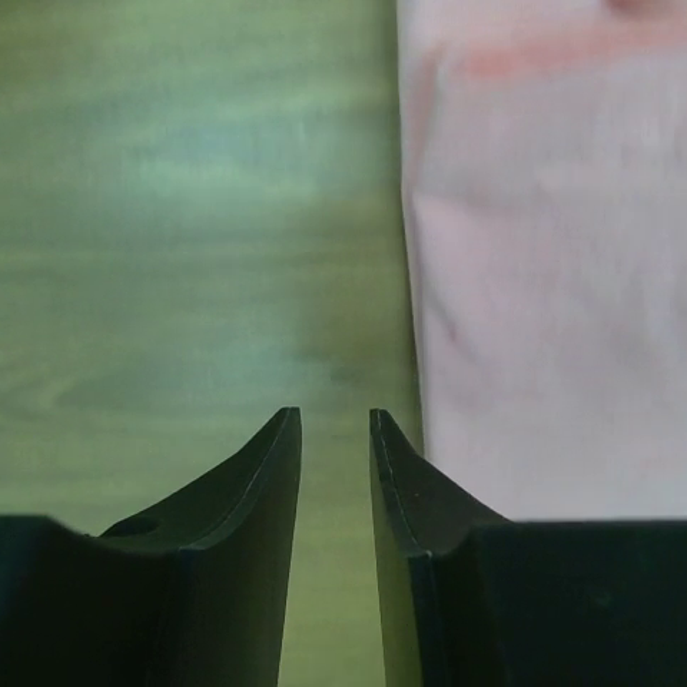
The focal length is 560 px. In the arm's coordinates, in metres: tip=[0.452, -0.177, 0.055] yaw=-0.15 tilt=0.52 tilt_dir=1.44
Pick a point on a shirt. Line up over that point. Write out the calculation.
Shirt: pixel (611, 285)
Spot straight below the gripper: (339, 372)
Offset right in the image ~ 0.082 m
Offset up in the image ~ 0.030 m
Image right, in the arm's axes = (cos(yaw), sin(yaw)) = (cos(-0.15), sin(-0.15)) = (0.989, -0.149)
Image up, in the arm's axes = (-sin(yaw), cos(yaw)) = (0.149, 0.989)
Move = offset right * image right + offset up * image up = 0.082 * (0.989, -0.149) + 0.030 * (0.149, 0.989) = (0.086, 0.017) m
Goal = tip + move = (0.452, -0.177) + (0.086, 0.017) = (0.538, -0.160) m
Length of the move = sqrt(0.086**2 + 0.017**2) = 0.088 m
Lined up already (within 0.02 m)? 0.088 >= 0.02, so no
